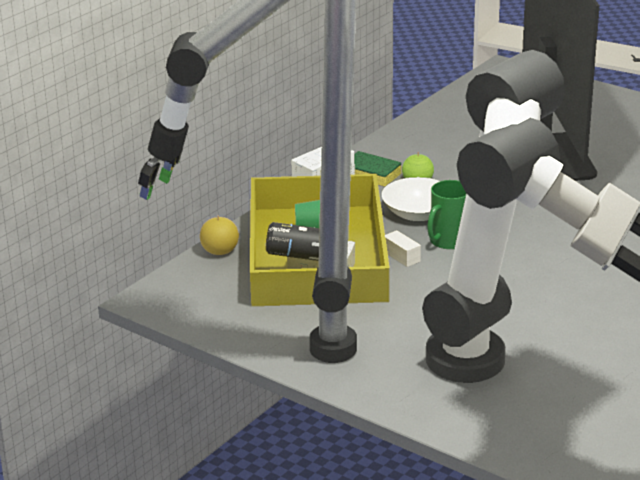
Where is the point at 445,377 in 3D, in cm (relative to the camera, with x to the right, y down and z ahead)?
(21.8, 23.9, 268.7)

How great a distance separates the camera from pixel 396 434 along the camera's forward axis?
2568mm

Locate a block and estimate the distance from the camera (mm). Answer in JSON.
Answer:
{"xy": [402, 248], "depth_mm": 3015}

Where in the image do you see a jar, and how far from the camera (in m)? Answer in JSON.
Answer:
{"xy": [293, 241], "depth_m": 2.902}

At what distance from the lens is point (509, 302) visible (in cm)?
268.0

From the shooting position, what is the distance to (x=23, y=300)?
3.232 m

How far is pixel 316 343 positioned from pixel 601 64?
70.58 inches

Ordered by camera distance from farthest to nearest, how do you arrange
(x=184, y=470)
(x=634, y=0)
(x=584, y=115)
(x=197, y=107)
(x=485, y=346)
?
(x=634, y=0) > (x=184, y=470) > (x=197, y=107) > (x=584, y=115) > (x=485, y=346)

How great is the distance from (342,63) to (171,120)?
0.297 metres

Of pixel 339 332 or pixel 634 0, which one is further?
pixel 634 0

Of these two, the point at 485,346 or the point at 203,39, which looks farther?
the point at 485,346

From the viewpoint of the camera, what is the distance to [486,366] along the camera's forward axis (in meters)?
2.670

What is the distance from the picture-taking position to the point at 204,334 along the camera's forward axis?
2829 millimetres

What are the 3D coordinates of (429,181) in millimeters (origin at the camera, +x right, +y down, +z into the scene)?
(230, -123, 3250)

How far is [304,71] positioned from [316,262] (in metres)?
0.975

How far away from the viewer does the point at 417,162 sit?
10.773ft

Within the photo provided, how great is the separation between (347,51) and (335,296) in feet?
1.484

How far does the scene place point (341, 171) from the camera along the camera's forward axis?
256.9 centimetres

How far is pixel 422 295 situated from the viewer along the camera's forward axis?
293.3 cm
